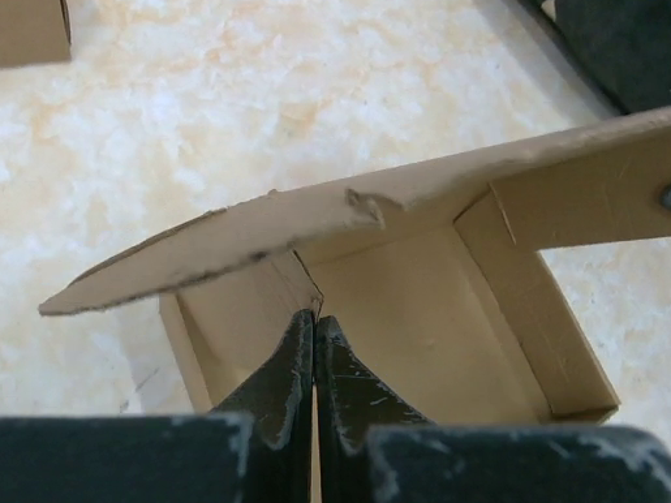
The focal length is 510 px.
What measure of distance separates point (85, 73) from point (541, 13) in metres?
0.51

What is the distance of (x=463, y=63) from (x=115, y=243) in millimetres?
396

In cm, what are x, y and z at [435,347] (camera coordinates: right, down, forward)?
(7.8, 7.5, 39.8)

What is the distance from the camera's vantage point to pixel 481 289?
43.3cm

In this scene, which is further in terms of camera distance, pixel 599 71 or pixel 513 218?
pixel 599 71

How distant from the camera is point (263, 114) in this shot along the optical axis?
427mm

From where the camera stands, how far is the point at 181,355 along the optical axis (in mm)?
314

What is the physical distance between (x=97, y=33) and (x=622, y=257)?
513 mm

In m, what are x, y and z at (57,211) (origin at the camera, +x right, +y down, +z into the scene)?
(-0.187, -0.027, 0.336)

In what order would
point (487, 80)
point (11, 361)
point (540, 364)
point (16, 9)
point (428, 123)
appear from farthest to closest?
point (487, 80), point (428, 123), point (540, 364), point (16, 9), point (11, 361)

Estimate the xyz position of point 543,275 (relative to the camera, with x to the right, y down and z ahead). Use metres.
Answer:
(0.163, 0.019, 0.403)

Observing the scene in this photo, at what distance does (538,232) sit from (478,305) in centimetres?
8.0

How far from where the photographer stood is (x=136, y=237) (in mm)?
347

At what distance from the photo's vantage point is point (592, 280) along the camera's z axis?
0.47 meters

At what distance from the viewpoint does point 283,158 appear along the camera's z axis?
1.363ft

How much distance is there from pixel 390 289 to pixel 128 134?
23.2 cm

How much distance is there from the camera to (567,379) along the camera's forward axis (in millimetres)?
402

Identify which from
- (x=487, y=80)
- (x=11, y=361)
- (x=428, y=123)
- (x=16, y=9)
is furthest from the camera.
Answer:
(x=487, y=80)

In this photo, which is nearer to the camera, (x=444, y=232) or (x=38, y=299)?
(x=38, y=299)

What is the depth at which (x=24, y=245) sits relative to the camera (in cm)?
32.0

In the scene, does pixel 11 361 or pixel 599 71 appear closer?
pixel 11 361

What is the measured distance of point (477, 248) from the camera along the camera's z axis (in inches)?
17.16

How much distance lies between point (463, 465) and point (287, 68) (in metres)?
0.46
